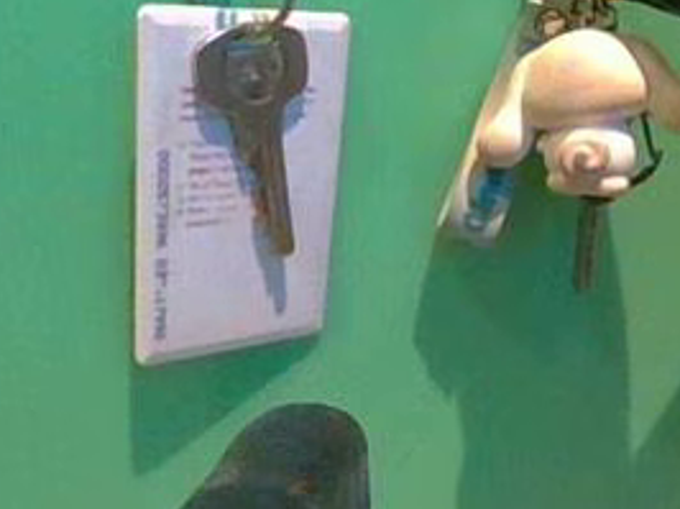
Between the surface at [152, 19] and the surface at [37, 482], the one more in the foreground is the surface at [152, 19].
A string stretched from the surface at [660, 418] to the surface at [152, 19] would measure 209 mm.
The surface at [660, 418] lies at roughly 336 mm from the camera.
The surface at [658, 249] and the surface at [75, 167] are 165 mm apart.
From the look of it, the surface at [75, 167] is 236 mm from the camera.
